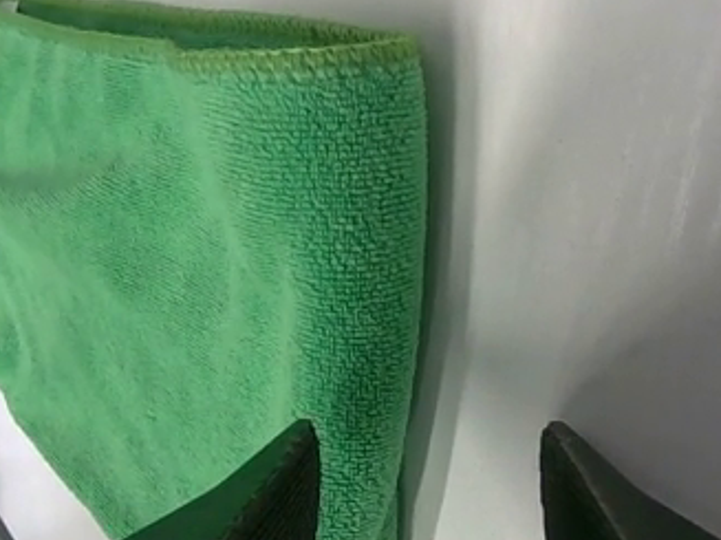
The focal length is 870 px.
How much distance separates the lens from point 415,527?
0.19 meters

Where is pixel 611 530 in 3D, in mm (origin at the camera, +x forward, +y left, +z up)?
(94, -28, -29)

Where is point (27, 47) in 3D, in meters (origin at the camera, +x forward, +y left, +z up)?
(0.264, 0.094, 0.063)

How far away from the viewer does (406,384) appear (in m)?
0.17

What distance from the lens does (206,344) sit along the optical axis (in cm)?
20.9

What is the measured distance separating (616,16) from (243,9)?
0.11 m

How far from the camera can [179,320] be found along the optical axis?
0.22 meters

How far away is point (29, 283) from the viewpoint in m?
0.31

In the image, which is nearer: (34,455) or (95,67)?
(95,67)

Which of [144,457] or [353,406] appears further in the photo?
[144,457]

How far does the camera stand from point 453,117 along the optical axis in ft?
0.53

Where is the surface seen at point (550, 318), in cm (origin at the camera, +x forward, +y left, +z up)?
(14.8, -3.3, -0.8)

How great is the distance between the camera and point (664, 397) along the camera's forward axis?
0.430 ft

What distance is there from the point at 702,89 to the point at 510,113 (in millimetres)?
37

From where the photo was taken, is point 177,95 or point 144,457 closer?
point 177,95

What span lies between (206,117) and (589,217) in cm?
7.3

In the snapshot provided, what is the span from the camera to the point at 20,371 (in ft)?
1.10

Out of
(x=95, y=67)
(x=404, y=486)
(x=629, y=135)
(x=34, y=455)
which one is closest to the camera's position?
(x=629, y=135)

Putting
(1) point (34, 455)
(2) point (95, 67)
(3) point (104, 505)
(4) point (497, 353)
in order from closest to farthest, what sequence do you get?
(4) point (497, 353)
(2) point (95, 67)
(3) point (104, 505)
(1) point (34, 455)

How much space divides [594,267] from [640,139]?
0.02 m

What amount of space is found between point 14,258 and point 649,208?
0.25 metres

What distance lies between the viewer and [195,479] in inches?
8.96

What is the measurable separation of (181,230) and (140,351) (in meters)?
0.05
